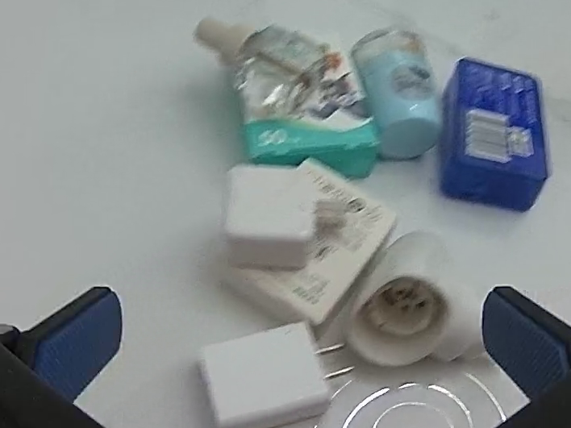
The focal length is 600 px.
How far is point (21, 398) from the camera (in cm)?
7.3
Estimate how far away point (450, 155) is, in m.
0.334
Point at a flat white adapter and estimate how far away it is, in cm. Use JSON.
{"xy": [262, 380], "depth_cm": 24.3}
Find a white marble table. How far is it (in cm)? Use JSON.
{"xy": [81, 107], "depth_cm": 36.1}
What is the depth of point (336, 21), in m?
0.435
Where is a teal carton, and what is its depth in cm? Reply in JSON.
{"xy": [306, 131], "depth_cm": 32.4}
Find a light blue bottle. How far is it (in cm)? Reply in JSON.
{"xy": [400, 98], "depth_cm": 33.2}
